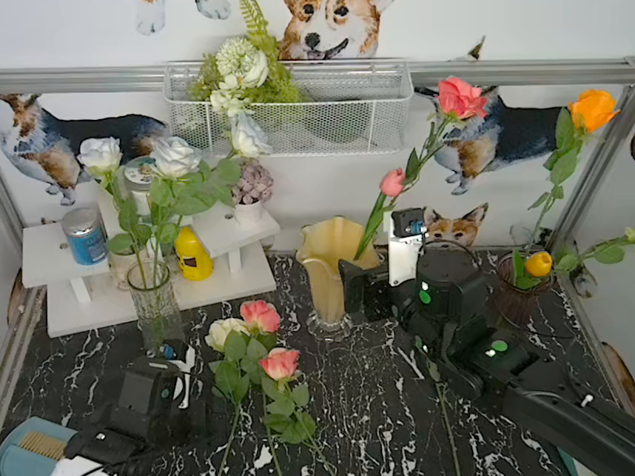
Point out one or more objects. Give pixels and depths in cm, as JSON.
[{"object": "white green lidded jar", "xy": [137, 172], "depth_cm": 92.1}, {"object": "green white artificial bouquet", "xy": [248, 71], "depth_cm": 79.1}, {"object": "white tiered display shelf", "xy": [217, 252], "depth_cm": 103.2}, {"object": "blue tin can", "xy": [84, 227], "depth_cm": 95.3}, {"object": "dark purple ribbed vase", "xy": [521, 286], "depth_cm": 90.0}, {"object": "pink succulent in white pot", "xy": [254, 186], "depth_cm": 99.6}]
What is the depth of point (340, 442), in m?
0.947
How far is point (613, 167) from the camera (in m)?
1.080
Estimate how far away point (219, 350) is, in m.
1.054
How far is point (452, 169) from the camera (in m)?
1.130
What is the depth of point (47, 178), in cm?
111.5
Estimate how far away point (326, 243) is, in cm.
99.6
